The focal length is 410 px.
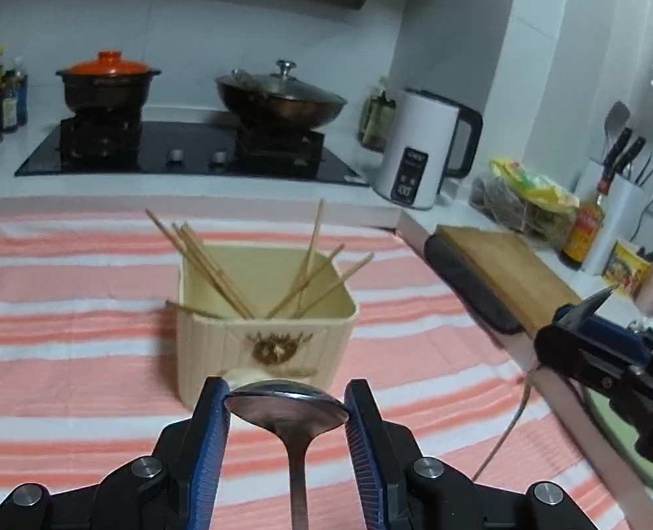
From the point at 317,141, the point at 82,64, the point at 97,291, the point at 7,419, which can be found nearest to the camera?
the point at 7,419

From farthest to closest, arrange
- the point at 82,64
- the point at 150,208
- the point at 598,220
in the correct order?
the point at 598,220 > the point at 82,64 > the point at 150,208

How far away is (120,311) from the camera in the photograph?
1.503 feet

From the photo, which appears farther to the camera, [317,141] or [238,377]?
[317,141]

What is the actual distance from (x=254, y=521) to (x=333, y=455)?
0.353 ft

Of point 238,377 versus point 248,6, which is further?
point 248,6

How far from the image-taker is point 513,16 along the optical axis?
770mm

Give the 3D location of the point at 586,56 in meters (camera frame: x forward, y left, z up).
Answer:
(0.769, -0.666, 0.524)

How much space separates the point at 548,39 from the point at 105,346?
1161mm

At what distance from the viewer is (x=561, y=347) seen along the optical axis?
0.152 meters

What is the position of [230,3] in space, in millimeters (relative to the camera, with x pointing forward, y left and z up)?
(979, 253, 763)

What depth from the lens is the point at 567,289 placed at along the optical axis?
2.197 ft

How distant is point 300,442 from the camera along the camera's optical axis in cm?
10.7

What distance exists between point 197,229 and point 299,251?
27.6 centimetres

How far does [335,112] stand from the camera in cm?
91.4

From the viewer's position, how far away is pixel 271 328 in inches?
13.09

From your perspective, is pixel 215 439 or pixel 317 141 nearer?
pixel 215 439

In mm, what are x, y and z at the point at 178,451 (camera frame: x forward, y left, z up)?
(84, 34, -44)

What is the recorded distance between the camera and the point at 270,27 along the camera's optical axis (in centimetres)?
106.2

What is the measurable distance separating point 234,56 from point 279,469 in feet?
3.663

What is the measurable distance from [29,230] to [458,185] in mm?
945

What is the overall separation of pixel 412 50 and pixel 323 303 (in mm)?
1048

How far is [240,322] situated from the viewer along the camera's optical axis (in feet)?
1.056
